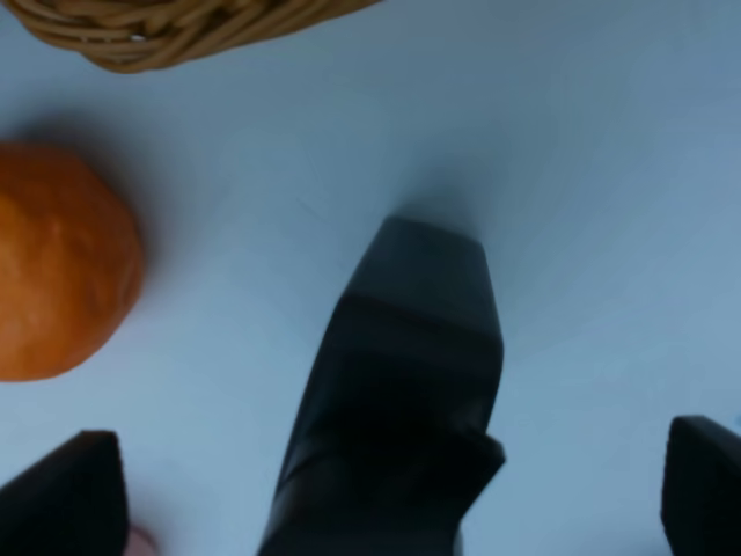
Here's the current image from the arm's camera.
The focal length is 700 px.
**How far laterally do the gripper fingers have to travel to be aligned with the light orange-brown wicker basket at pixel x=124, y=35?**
0.07 m left.

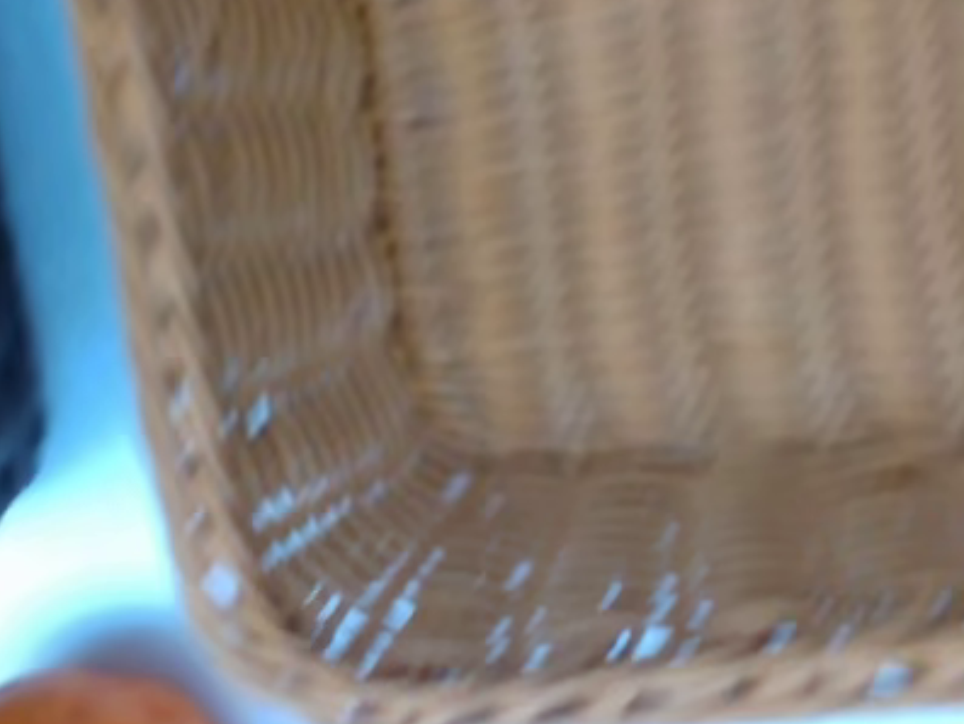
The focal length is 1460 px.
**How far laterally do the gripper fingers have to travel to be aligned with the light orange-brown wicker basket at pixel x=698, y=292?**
0.04 m right.

